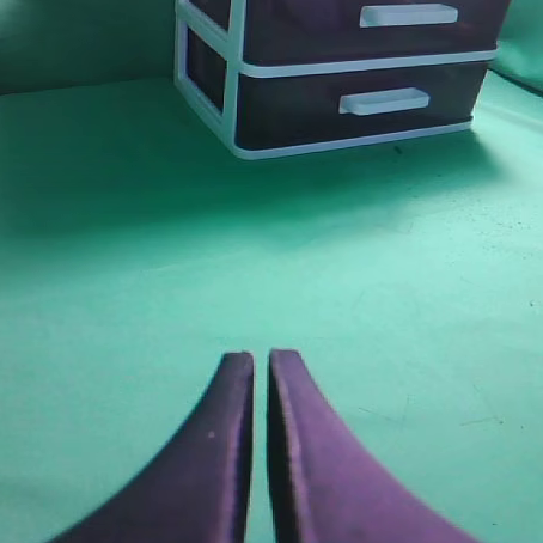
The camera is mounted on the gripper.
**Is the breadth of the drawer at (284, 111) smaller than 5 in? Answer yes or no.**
Yes

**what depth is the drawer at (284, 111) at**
24.4 in

